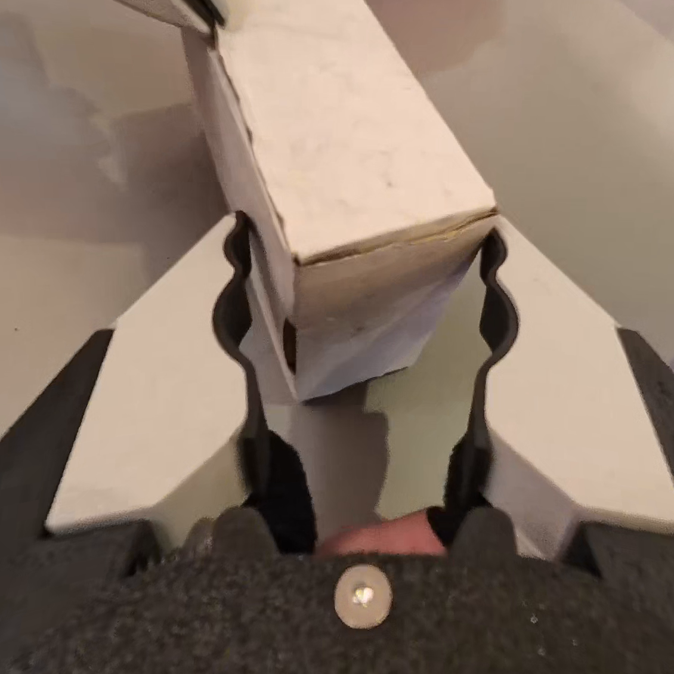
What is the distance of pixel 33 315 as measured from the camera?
20.8 cm

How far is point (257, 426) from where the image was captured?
77mm

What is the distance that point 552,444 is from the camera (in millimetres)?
70

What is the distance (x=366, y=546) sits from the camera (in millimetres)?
182

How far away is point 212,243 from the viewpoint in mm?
116

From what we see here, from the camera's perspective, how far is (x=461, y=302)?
220 mm

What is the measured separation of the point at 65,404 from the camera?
81 mm

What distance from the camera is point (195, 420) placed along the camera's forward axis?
7.7 centimetres

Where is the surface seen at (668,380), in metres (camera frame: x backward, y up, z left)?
(-0.077, -0.006, -0.055)

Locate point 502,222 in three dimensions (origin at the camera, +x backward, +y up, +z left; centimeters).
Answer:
(-11.7, 3.0, -4.3)

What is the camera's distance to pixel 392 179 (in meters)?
0.109

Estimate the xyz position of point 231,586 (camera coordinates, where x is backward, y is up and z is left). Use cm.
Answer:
(-5.6, -2.5, 1.1)
